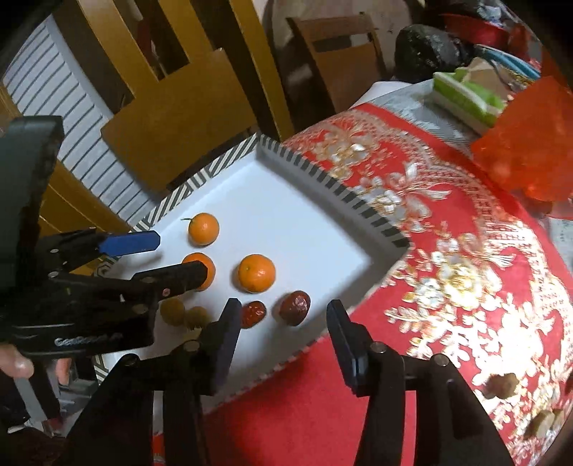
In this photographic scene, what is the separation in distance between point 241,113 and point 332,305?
0.606 metres

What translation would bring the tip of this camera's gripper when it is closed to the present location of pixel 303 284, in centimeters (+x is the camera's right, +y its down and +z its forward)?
(1.6, -0.5, 5.3)

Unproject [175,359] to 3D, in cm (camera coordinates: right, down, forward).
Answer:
(-4.0, 4.2, 6.8)

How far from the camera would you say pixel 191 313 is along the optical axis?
0.569 ft

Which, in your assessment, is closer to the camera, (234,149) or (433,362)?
(433,362)

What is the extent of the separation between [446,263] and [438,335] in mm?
65

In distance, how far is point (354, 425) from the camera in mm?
119

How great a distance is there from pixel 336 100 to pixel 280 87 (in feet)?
0.638

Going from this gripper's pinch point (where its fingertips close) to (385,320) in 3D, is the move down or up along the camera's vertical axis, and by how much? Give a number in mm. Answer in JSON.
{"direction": "down", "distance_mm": 21}

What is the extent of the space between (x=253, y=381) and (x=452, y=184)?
10.80 inches

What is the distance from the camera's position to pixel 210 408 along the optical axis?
14.6 cm

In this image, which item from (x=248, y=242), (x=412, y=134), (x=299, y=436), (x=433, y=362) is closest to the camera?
(x=433, y=362)

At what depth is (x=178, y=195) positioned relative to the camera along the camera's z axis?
0.789 ft

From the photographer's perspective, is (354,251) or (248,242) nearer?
(354,251)

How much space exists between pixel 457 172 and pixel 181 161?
0.616m

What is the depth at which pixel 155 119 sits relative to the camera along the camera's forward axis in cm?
42.3

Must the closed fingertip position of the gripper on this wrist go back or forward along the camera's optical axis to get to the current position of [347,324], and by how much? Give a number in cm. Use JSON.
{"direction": "back", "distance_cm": 3.5}

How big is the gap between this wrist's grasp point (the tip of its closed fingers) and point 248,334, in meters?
0.064

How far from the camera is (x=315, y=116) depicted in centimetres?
71.8

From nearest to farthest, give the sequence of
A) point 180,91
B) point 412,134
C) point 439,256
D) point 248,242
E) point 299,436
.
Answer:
1. point 299,436
2. point 439,256
3. point 248,242
4. point 412,134
5. point 180,91

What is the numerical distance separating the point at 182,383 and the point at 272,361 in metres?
0.113

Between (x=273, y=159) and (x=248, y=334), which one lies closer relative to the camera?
(x=248, y=334)

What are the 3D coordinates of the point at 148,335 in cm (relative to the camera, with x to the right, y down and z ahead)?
(-5.9, 3.9, 7.8)

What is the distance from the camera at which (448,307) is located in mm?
140

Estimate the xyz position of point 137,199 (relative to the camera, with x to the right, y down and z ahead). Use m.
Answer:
(-0.460, -0.153, 0.576)

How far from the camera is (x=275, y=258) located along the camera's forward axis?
20.0 cm

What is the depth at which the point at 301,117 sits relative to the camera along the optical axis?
0.734m
